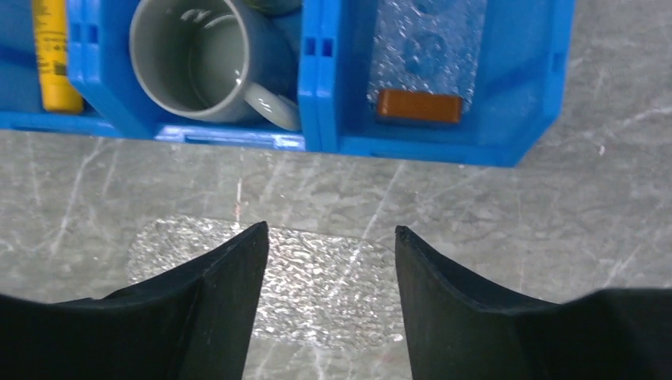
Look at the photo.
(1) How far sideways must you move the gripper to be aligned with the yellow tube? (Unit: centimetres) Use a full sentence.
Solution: Measured left/right from the fingertips, the yellow tube sits 24.9 centimetres to the left.
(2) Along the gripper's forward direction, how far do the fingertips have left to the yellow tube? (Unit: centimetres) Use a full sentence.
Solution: The approach depth from the fingertips to the yellow tube is about 17.9 centimetres.
